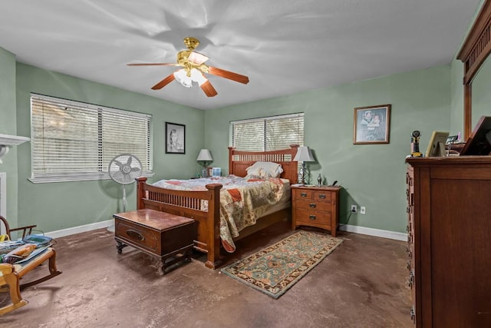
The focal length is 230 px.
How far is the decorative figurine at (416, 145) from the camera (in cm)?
157.5
